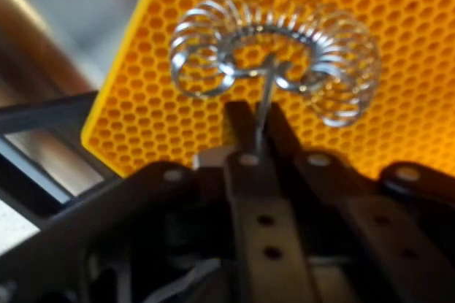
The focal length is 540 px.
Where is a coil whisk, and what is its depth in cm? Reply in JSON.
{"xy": [226, 26], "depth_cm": 16.4}
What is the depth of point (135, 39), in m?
0.177
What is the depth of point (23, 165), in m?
0.238
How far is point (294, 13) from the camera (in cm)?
16.2
